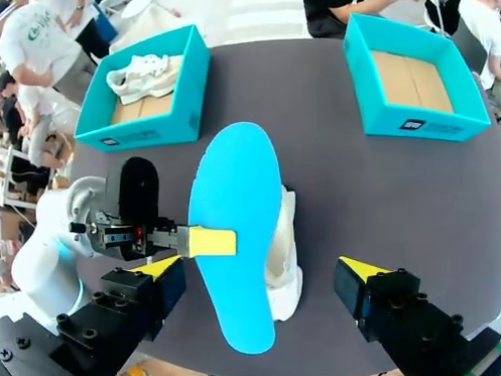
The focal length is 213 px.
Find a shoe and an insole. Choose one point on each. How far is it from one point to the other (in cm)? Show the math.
Shoe: at (283, 258), depth ≈ 33.8 cm
Insole: at (237, 228), depth ≈ 18.3 cm
Gap in the image plane ≈ 10.4 cm
Depth gap = 33.8 - 18.3 = 15.5 cm
Distance = √(gap in the image plane² + depth gap²) = √(10.4² + 15.5²) = 18.7 cm
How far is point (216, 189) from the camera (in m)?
0.193
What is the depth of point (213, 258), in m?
0.183
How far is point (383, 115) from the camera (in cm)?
36.0
